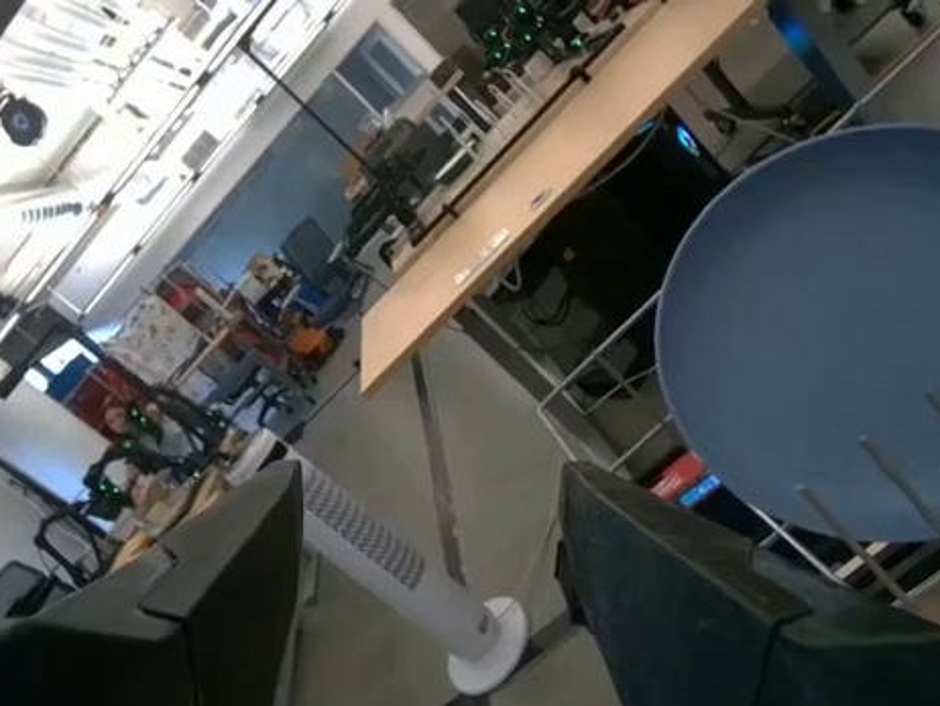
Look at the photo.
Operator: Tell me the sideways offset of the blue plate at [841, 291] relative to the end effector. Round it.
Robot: Right: 21cm
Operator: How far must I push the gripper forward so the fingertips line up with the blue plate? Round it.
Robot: 21cm
